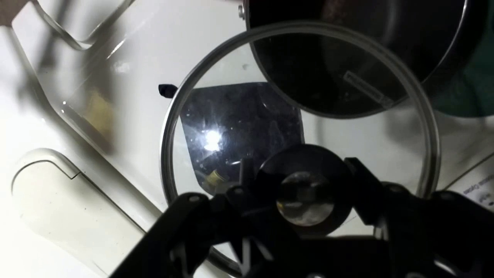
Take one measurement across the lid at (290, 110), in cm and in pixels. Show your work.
Physical span ≈ 17.5 cm
Endpoints: (168, 113), (430, 107)
Span in pixels = √((430 - 168)² + (113 - 107)²) = 262 px
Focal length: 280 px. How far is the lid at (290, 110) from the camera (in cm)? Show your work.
Depth = focal length × physical span / span in pixels = 280 × 17.5 / 262 = 18.7 cm
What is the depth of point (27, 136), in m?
0.41
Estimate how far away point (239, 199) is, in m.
0.12
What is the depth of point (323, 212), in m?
0.14
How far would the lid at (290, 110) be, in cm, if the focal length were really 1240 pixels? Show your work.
Depth = focal length × physical span / span in pixels = 1240 × 17.5 / 262 = 82.8 cm
